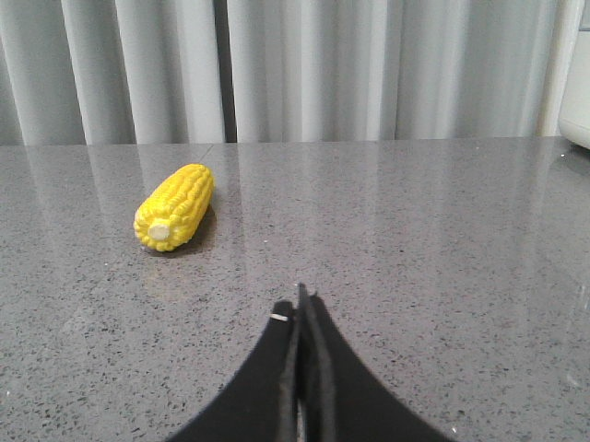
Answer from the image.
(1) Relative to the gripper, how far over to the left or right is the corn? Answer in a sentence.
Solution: The horizontal offset in the image from the tool tip to the corn is 0.104 m left.
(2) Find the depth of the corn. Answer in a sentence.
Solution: The z-distance from the camera to the corn is 0.368 m.
